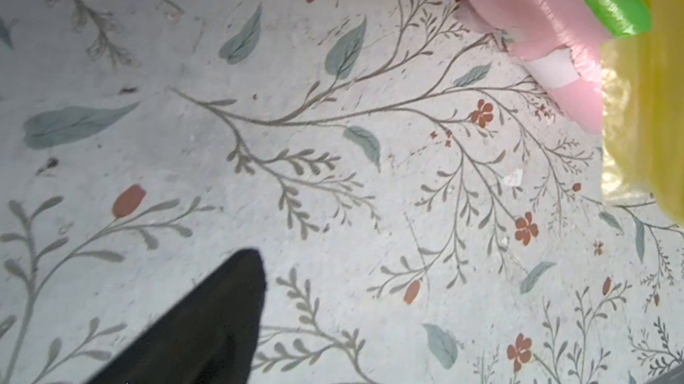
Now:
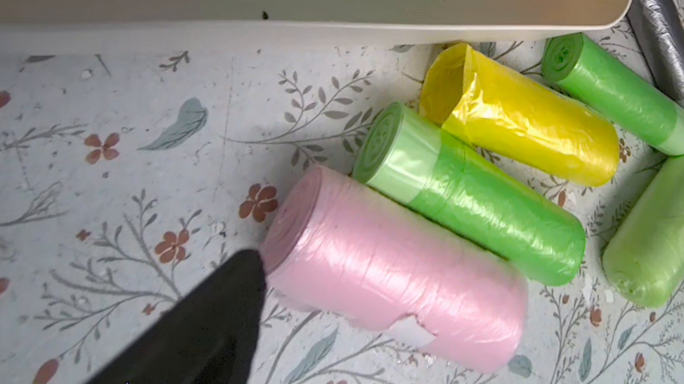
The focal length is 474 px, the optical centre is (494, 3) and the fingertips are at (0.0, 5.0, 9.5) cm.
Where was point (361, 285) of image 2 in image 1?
[538, 8]
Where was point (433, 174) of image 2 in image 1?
out of view
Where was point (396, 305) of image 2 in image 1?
[559, 36]
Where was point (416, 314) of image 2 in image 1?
[571, 49]
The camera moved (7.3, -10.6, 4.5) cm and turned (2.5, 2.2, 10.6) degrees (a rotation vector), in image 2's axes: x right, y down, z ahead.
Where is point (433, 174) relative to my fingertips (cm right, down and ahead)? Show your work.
Match in image 1: out of view, so can't triangulate
Depth by eye ≈ 24.6 cm
Right of the camera ≈ -3.2 cm
Down from the camera ≈ 8.3 cm
Offset = (right, down, depth) - fingertips = (-3.2, 8.3, 24.6) - (0.0, 5.0, 9.5) = (-3.2, 3.3, 15.1) cm
If I closed now, would that point be between the fingertips? no
